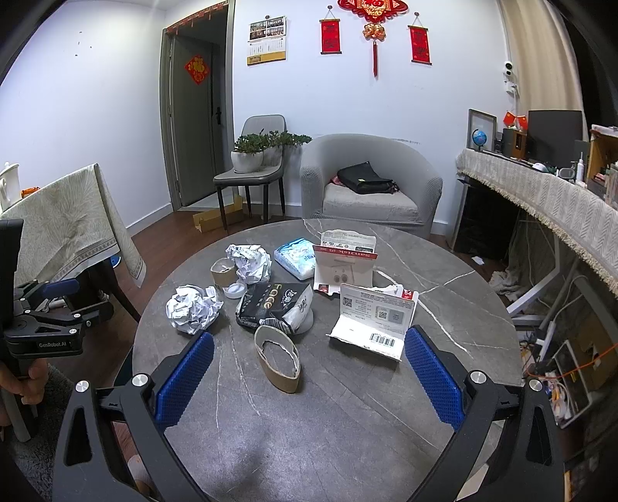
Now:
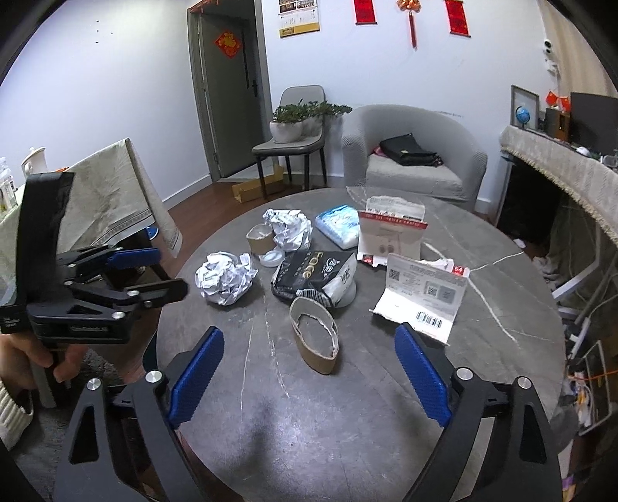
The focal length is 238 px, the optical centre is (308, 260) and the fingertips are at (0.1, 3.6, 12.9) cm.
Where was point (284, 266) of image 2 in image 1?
[247, 297]
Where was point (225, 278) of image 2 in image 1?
[194, 310]
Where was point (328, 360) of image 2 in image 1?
[292, 379]
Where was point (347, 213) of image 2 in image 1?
[303, 246]
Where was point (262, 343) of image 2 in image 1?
[231, 368]
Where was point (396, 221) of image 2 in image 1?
[348, 253]
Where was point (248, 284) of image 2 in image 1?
[215, 314]
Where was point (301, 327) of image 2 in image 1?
[266, 352]
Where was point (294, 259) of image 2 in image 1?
[256, 291]
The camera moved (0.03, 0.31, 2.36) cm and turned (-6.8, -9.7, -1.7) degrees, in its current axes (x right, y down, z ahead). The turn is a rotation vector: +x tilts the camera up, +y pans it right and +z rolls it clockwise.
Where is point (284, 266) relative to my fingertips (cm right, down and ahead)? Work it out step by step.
Match in image 1: (247, 297)
Lens distortion: small
Without the rotation = (247, 297) rotated by (6.8, 9.7, 1.7) degrees = (288, 267)
Disparity in x = 288 − 284 = 4 px, too small to triangulate
Depth by eye ≈ 23.9 cm
Right of the camera = (x − centre x) × depth ÷ focal length = (284 − 308) × 23.9 ÷ 238 = -2.4 cm
Down from the camera = (y − centre y) × depth ÷ focal length = (266 − 260) × 23.9 ÷ 238 = 0.6 cm
Offset = (right, down, depth) − fingertips = (-2.4, 0.6, 23.9) − (0.1, 3.6, 12.9) = (-2.5, -3.0, 11.0) cm
Would closing now pinch that exact spot? no
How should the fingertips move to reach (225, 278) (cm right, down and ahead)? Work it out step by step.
Match in image 1: (194, 310)
Lens distortion: too large to triangulate
Depth by eye ≈ 20.9 cm
Right of the camera ≈ -7.6 cm
Down from the camera ≈ 1.7 cm
Offset = (right, down, depth) − fingertips = (-7.6, 1.7, 20.9) − (0.1, 3.6, 12.9) = (-7.7, -1.9, 8.0) cm
Would closing now pinch that exact spot? no
